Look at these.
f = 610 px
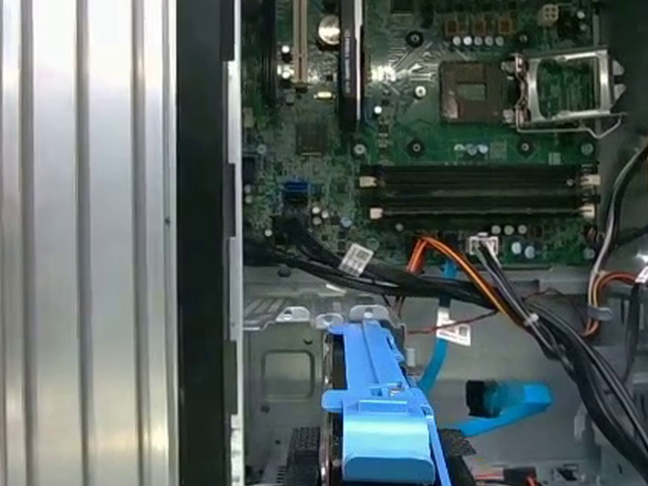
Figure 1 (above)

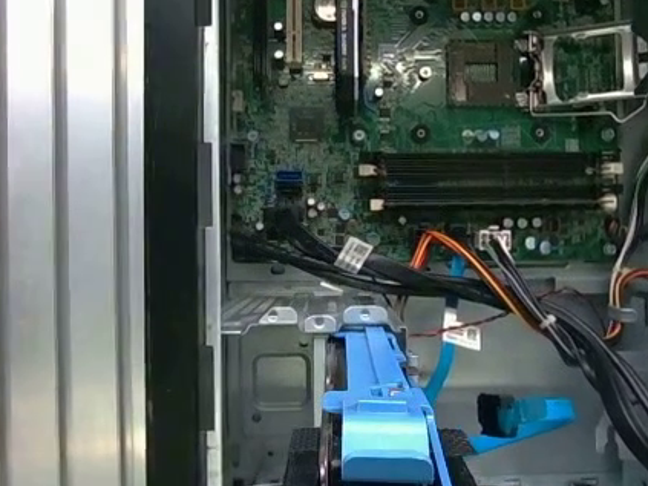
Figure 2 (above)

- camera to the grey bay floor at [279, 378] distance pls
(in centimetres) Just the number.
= 39.3
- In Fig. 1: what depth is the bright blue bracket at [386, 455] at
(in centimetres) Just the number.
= 11.7
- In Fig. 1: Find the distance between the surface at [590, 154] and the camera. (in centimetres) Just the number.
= 40.8
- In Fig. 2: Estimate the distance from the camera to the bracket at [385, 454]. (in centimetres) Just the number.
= 11.8
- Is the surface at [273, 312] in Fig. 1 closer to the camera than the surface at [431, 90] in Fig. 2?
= yes
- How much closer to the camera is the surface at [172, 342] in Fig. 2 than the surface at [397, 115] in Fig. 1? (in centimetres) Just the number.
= 18.6
